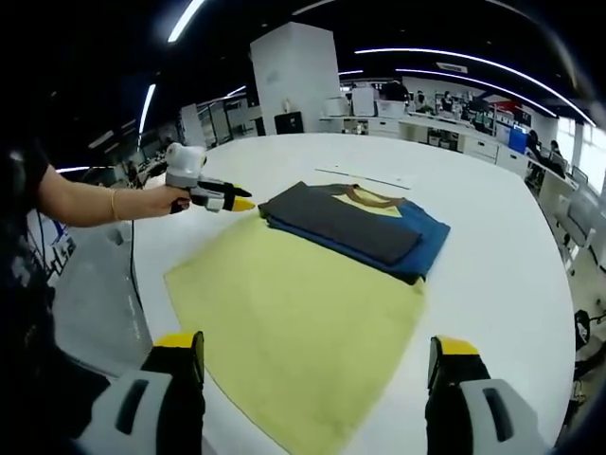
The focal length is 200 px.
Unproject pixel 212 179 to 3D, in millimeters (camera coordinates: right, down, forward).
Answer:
(-202, -129, 353)

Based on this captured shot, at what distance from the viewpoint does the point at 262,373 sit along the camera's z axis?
0.167 metres

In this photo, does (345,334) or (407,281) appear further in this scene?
(407,281)

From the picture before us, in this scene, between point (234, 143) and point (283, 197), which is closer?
point (283, 197)

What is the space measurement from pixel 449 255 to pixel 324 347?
0.226 metres

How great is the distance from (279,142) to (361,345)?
113.2cm

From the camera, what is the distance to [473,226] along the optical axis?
292mm

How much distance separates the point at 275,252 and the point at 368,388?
0.229 meters

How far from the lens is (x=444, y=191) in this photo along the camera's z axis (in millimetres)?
404

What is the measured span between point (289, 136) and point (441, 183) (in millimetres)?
1015

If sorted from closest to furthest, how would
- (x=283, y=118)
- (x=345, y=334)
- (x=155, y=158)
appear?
(x=345, y=334)
(x=283, y=118)
(x=155, y=158)

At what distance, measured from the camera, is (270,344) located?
19.3 centimetres

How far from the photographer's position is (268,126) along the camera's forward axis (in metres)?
2.863

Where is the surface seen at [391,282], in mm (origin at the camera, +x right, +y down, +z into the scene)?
(97, 47, 230)

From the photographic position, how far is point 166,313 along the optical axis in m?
0.237

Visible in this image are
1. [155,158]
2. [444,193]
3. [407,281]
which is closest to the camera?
[407,281]

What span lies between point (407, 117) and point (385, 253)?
2627mm

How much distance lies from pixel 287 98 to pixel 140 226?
8.925 ft

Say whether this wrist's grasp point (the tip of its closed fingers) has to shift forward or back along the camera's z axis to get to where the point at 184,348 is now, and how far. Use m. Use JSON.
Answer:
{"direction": "back", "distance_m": 0.054}

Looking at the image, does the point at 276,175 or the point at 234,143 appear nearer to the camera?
the point at 276,175

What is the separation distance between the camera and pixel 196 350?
0.078m

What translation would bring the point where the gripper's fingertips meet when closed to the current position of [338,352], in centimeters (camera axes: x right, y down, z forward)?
(1.4, 5.3, 4.9)

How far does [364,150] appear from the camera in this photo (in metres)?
0.703

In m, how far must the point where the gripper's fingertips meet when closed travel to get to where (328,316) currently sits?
0.087

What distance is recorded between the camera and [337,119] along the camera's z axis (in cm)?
263.4

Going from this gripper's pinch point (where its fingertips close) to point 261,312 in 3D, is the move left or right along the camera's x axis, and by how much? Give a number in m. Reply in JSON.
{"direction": "left", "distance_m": 0.073}

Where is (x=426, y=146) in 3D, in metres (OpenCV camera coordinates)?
(0.516, -0.440, 0.723)
